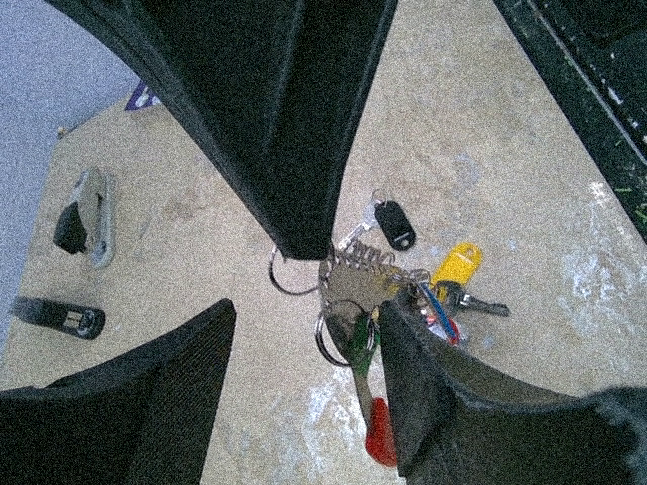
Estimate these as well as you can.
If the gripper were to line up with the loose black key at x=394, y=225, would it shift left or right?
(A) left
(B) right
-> (B) right
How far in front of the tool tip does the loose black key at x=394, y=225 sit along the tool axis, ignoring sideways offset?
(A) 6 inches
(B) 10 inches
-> (A) 6 inches
